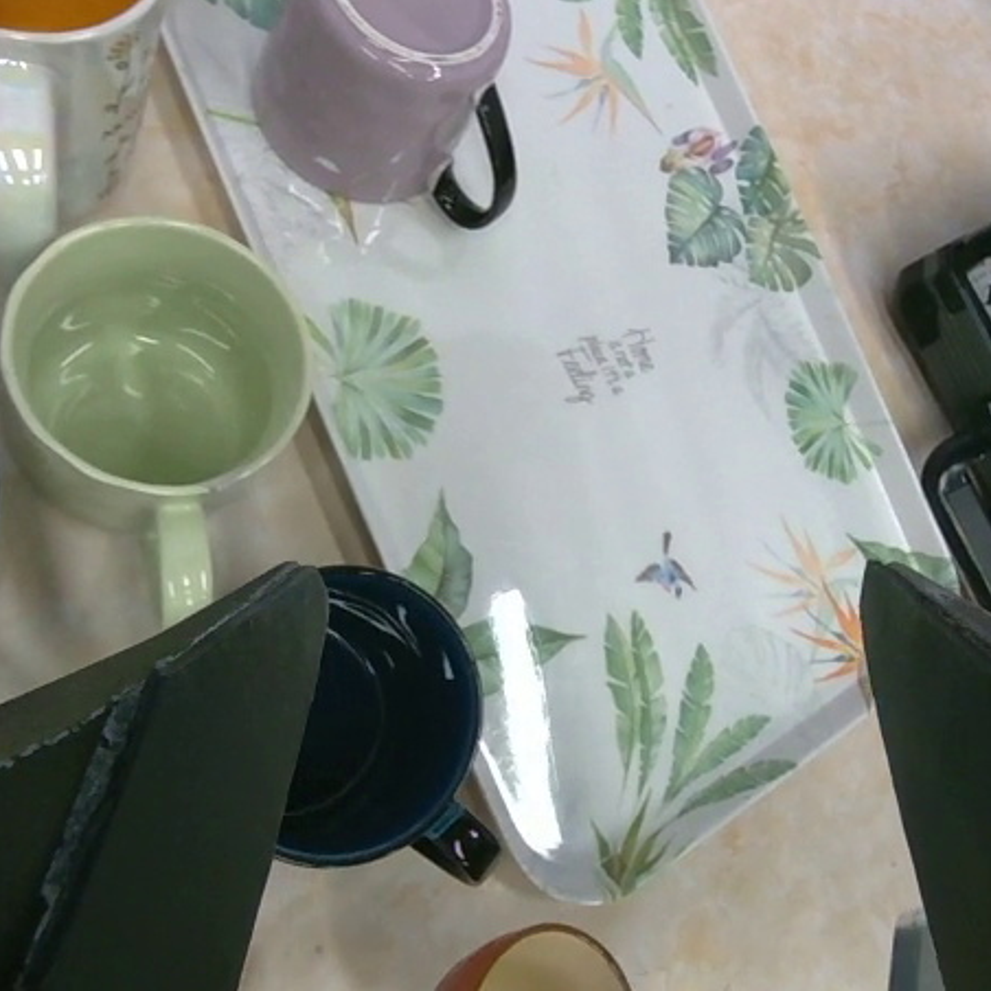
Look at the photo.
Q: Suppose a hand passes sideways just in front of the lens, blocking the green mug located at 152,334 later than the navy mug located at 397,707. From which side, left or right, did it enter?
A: right
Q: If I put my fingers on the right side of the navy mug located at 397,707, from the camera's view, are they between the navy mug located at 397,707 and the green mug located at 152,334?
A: no
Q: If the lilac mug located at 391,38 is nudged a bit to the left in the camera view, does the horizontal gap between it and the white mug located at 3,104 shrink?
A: yes
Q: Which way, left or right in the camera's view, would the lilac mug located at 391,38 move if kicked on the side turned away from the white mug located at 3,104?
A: left
